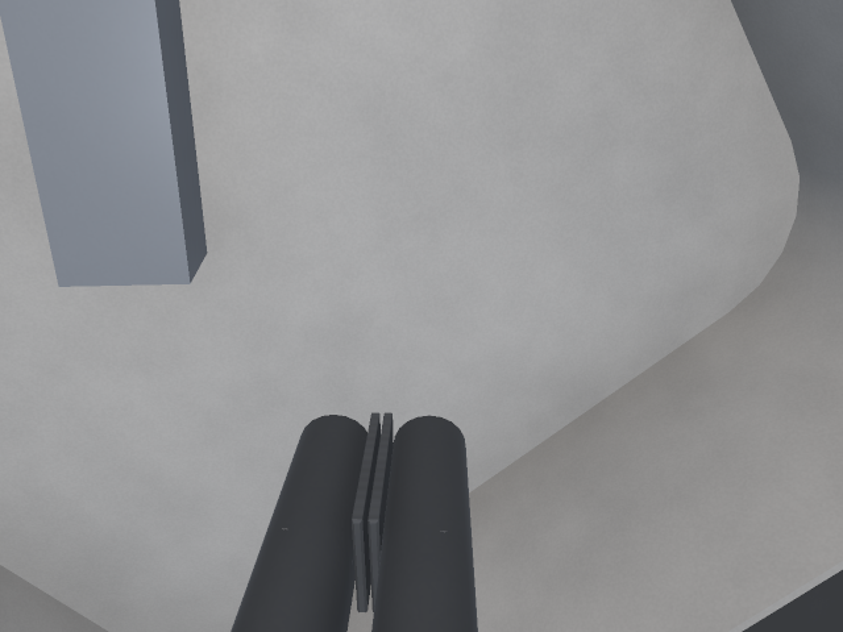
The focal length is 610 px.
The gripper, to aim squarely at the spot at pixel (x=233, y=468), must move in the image down.
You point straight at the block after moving six centimetres left and five centimetres up.
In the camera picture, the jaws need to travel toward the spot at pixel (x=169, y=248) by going up.
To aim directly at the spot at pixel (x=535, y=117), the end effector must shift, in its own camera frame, up.
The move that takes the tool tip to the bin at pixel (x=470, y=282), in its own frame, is two centimetres right, one centimetre up and eight centimetres forward.
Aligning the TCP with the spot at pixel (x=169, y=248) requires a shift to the left.
